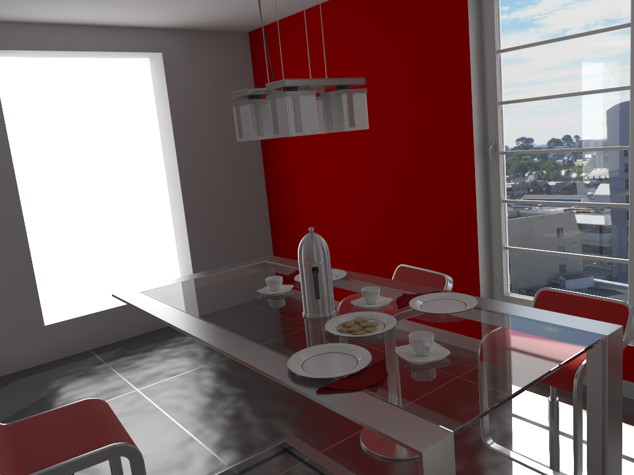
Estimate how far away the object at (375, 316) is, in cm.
162.3
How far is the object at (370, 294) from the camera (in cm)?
183.6
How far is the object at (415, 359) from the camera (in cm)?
138.6
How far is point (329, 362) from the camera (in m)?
1.377
